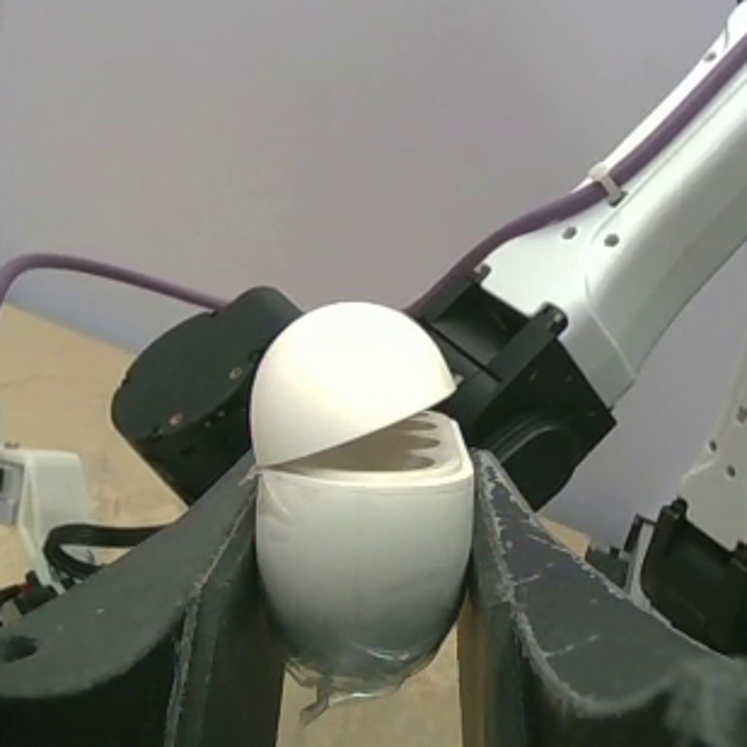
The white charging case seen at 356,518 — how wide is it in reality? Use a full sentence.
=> For the white charging case seen at 356,518, the width is 2.7 cm.
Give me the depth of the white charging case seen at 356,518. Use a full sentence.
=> From the viewpoint of this photo, the white charging case seen at 356,518 is 11.5 cm away.
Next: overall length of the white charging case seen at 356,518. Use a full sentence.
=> The span of the white charging case seen at 356,518 along its longest direction is 5.2 cm.
